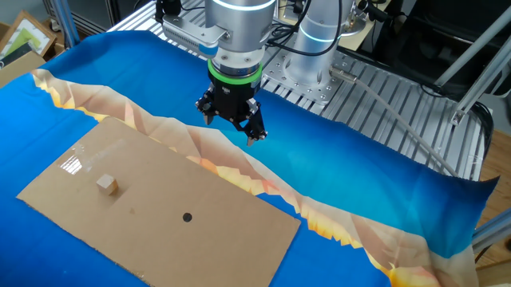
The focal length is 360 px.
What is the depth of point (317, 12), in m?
0.96
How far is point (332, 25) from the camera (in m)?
0.98
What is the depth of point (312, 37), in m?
1.02
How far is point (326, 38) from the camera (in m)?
1.01
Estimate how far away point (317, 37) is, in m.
1.01
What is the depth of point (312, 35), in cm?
101.4
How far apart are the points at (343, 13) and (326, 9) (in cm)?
5.1
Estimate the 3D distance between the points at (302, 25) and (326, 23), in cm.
9.2
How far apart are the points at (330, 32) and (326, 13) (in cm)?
6.2
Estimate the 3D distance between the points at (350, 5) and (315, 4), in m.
0.09
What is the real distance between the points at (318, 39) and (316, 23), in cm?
4.9
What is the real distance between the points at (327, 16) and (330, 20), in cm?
1.4
